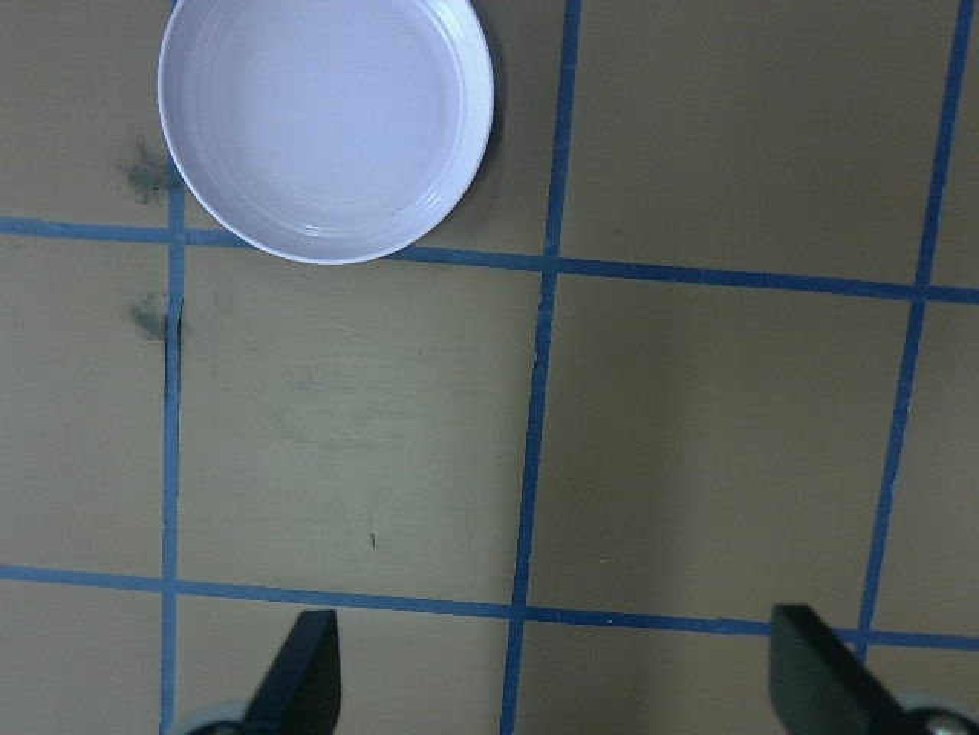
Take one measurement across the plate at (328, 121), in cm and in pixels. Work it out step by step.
Actual size: about 19.2 cm
Edge pixels: (164, 131), (488, 131)
Size in pixels = 488 - 164 = 324 px
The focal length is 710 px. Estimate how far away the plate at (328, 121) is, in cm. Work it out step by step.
Depth = focal length * actual size / size in pixels = 710 * 19.2 / 324 = 42.1 cm
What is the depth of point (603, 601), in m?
0.485
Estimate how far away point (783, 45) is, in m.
0.435
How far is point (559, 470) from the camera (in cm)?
47.3
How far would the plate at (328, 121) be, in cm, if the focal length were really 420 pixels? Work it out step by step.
Depth = focal length * actual size / size in pixels = 420 * 19.2 / 324 = 24.9 cm
